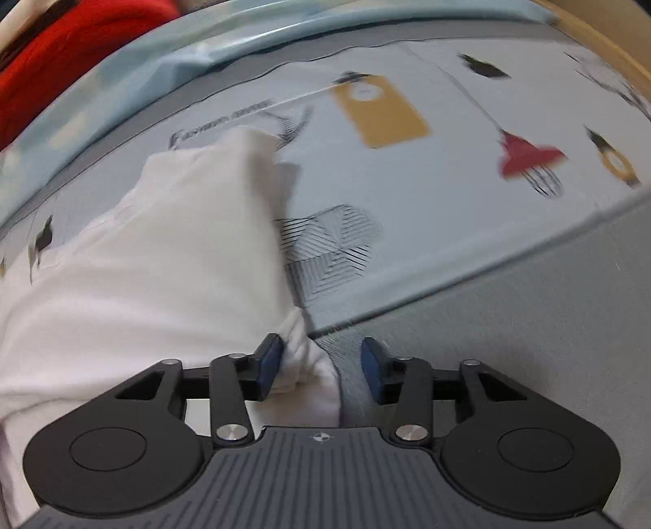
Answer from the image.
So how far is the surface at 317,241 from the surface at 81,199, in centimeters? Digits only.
33.4
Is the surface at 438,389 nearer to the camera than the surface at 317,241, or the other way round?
surface at 438,389
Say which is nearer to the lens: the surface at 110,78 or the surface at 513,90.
surface at 513,90
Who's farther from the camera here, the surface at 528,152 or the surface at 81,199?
surface at 81,199
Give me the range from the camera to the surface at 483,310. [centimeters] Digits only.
16.1
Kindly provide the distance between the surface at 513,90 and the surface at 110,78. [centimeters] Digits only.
67.3
